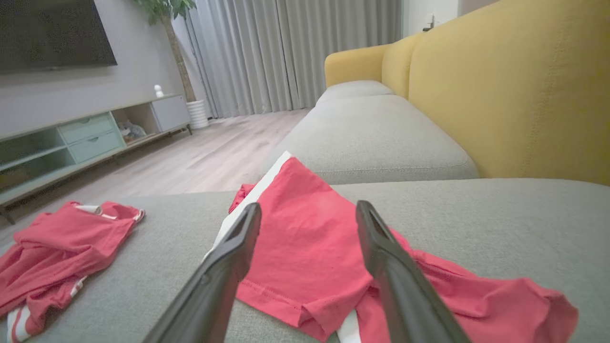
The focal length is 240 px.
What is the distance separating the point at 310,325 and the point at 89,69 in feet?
9.776

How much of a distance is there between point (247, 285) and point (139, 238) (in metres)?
0.217

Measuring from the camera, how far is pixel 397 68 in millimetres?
1546

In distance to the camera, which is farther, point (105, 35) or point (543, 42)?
point (105, 35)

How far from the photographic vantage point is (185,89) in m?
2.977

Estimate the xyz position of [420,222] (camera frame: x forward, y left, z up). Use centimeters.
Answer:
(27.5, -13.5, -3.8)

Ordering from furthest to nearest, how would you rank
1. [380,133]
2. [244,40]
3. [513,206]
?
[244,40]
[380,133]
[513,206]

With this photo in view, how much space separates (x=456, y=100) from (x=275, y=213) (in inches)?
29.37

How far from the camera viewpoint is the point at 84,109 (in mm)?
2011

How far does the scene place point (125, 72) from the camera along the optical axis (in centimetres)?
239.7

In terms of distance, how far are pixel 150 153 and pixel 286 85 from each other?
205.2 cm

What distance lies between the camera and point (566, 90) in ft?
1.244

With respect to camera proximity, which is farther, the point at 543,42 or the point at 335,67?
the point at 335,67

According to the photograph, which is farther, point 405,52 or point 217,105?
point 217,105

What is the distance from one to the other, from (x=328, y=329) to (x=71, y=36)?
292.6cm

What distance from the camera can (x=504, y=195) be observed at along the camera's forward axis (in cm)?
30.8

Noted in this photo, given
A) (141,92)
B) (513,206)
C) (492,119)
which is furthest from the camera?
(141,92)

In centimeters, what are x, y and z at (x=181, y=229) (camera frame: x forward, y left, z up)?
(33.4, 17.7, -5.5)

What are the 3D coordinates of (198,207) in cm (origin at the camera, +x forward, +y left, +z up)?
(38.7, 17.7, -2.9)

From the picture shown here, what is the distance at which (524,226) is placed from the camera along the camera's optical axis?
0.252 m

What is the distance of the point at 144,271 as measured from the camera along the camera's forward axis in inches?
10.44

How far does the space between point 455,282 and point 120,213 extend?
45.0 cm

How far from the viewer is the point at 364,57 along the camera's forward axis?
2368mm
